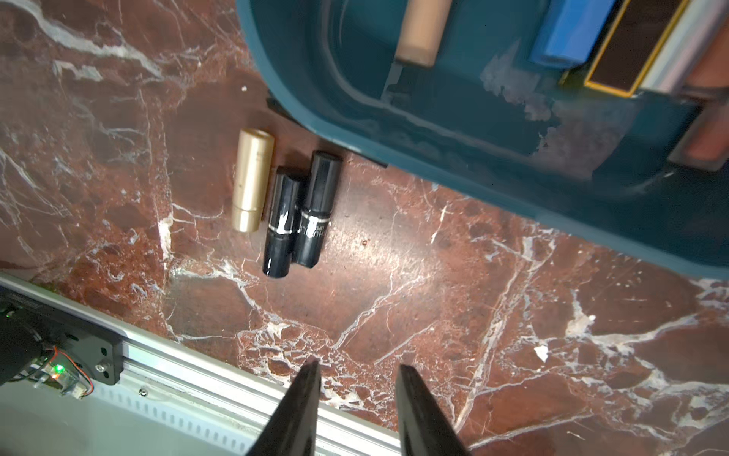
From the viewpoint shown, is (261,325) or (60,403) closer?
(261,325)

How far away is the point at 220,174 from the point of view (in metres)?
0.186

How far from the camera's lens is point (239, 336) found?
24.4 centimetres

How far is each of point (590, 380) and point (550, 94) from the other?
0.701 feet

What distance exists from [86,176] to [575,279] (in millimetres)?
375

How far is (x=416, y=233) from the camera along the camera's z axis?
0.182 metres

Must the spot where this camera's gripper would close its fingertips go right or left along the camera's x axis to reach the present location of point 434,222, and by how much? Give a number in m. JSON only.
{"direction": "right", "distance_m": 0.053}

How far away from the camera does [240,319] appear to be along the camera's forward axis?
0.772 ft

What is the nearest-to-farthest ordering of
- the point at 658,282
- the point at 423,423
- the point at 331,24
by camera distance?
the point at 423,423, the point at 331,24, the point at 658,282

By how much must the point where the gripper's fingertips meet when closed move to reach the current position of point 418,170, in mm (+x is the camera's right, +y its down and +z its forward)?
(24, -72, 7)

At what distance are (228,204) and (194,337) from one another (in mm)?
145

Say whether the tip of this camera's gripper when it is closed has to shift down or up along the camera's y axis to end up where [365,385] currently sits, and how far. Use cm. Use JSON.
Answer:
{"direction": "down", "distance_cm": 9.0}

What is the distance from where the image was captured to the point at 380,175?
0.560ft

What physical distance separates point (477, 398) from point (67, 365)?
42.8 cm

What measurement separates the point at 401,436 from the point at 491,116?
152 millimetres

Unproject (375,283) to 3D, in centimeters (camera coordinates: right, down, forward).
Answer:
(1.4, 4.0, 20.1)

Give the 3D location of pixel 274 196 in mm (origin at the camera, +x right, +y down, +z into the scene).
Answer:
(-54, -20, 168)

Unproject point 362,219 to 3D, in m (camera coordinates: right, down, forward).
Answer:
(0.004, -0.006, 0.183)

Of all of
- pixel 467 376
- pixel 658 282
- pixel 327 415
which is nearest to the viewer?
pixel 658 282

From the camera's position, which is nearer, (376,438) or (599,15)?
(599,15)

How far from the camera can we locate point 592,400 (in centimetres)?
21.5

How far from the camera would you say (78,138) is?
191 mm

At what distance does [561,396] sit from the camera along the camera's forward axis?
0.218m

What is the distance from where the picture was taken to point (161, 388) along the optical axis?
0.927 ft

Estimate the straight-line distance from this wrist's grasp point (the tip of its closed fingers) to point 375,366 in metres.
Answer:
0.156

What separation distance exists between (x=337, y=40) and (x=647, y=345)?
0.963 feet

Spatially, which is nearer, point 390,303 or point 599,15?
point 599,15
